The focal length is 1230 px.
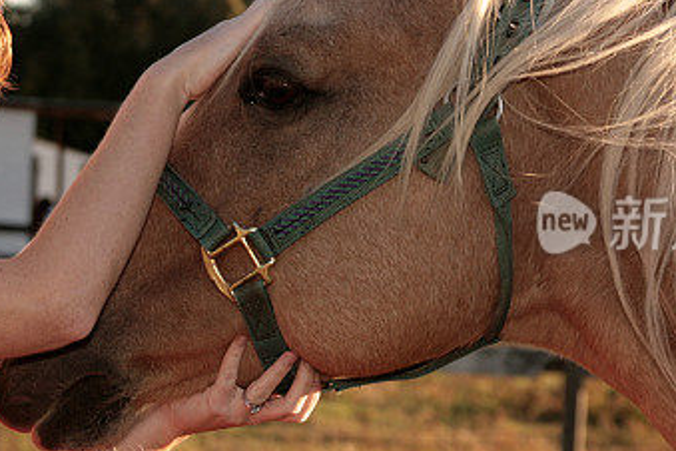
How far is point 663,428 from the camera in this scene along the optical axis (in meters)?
1.87

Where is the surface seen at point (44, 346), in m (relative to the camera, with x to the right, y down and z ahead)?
(-0.41, 0.17, 1.68)

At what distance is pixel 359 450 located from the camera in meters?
8.88

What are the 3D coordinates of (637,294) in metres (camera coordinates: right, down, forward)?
(0.42, 0.10, 1.80)

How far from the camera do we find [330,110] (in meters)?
1.79

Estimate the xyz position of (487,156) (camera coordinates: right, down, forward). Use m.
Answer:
(0.21, -0.10, 1.77)

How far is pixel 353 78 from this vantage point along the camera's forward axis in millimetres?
1784

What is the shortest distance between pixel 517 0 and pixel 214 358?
2.23 feet

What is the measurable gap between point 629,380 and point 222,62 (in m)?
0.75

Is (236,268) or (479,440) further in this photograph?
(479,440)

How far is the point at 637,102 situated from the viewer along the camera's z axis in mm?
1704

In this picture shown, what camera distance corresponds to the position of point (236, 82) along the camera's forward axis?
1.82 metres

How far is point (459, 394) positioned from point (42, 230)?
10.9 meters

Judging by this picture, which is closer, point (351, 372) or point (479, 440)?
point (351, 372)

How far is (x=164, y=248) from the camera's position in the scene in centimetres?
185

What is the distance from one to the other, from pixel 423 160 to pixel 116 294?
50cm

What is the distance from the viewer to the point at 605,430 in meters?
11.3

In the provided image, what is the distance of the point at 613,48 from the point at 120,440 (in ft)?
3.03

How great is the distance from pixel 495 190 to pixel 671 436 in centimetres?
44

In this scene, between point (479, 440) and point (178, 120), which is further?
point (479, 440)

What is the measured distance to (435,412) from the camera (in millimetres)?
11370
